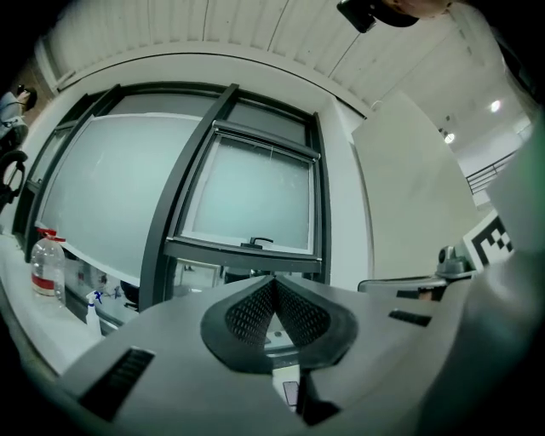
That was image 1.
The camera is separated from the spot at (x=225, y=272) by 0.652 metres.
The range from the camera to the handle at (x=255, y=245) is 0.680 metres.
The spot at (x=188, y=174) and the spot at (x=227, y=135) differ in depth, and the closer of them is the spot at (x=188, y=174).
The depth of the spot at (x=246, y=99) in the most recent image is 1.036 metres.
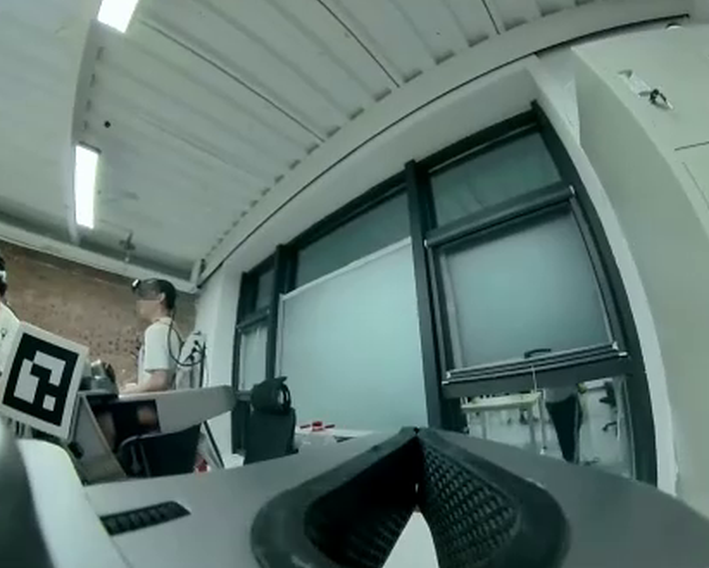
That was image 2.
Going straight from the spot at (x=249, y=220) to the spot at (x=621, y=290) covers 2.988 metres.
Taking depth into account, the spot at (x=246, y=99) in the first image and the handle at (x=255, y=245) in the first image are 1.428 metres apart.
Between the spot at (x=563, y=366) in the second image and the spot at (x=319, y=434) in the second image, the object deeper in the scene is the spot at (x=319, y=434) in the second image.
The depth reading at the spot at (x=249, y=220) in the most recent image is 2.694 metres.
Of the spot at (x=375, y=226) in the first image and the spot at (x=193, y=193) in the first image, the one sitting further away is the spot at (x=193, y=193) in the first image.
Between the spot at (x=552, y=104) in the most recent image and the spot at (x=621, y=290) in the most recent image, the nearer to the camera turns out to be the spot at (x=621, y=290) in the most recent image.
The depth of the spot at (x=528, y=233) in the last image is 1.107 metres.
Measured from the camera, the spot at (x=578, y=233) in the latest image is 0.923 metres away.
